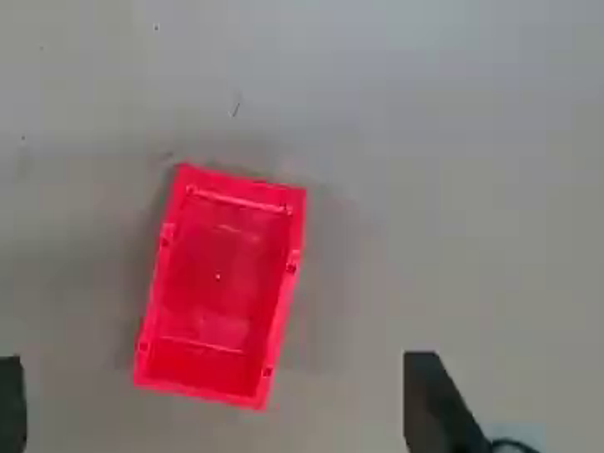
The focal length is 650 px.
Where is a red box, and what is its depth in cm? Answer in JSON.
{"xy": [232, 230], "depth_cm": 56.9}
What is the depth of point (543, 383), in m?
0.601
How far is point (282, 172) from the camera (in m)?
0.582
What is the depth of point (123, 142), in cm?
58.0
